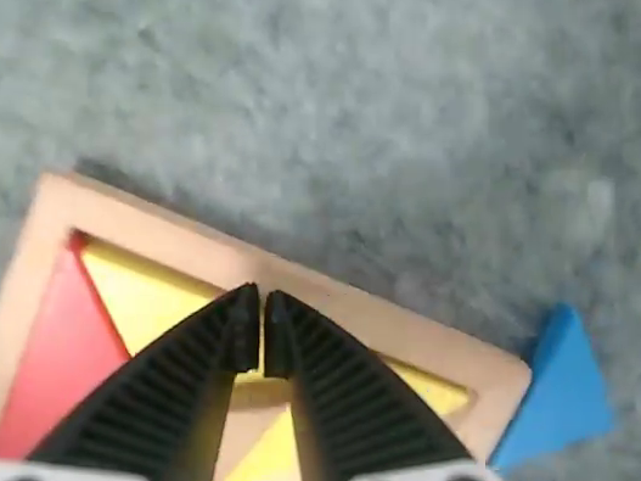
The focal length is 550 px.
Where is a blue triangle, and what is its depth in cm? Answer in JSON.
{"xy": [558, 387], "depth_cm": 13.4}
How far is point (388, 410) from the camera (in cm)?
9.0
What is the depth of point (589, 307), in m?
0.14
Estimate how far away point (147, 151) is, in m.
0.13
